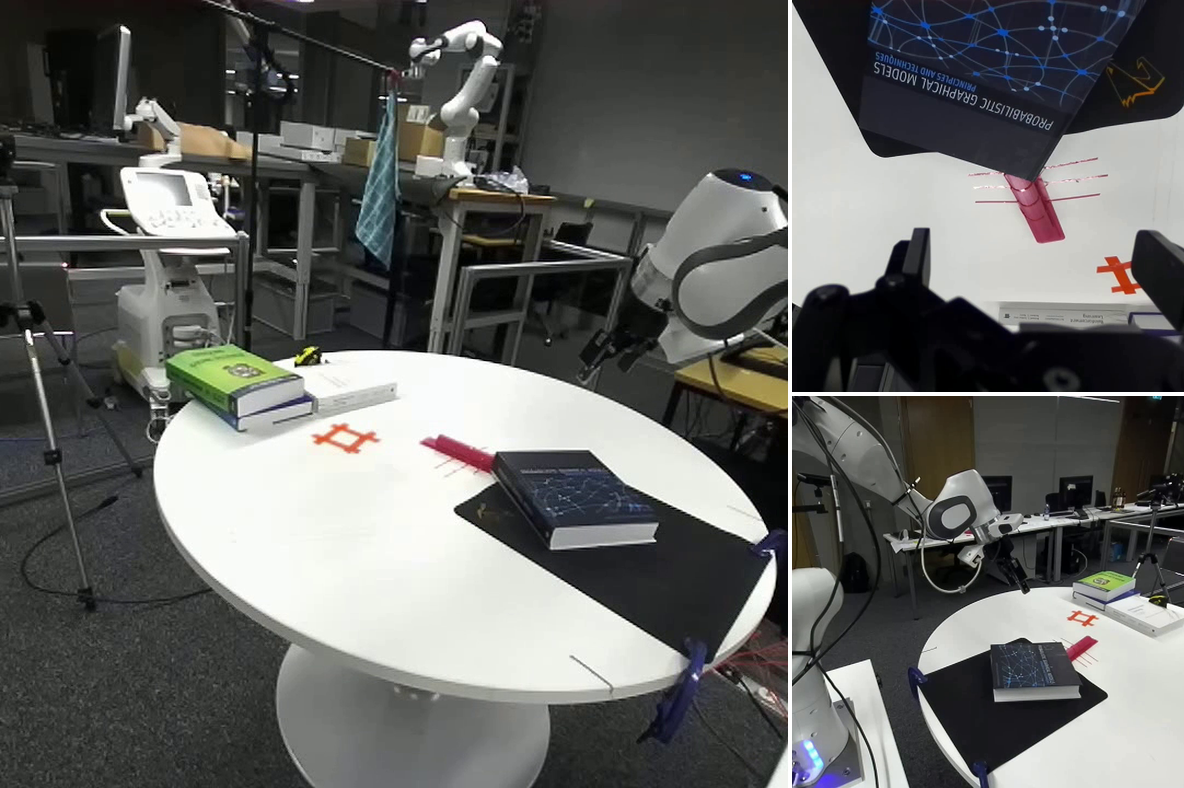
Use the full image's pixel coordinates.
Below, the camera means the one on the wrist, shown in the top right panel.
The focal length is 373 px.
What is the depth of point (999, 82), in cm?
34.7
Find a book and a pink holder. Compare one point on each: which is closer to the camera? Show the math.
Book: pixel (962, 98), depth ≈ 36.4 cm
Pink holder: pixel (1041, 218), depth ≈ 51.4 cm
Depths: 36.4 < 51.4
Closer: book
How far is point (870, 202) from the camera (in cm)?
57.7
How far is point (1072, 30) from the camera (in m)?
0.31
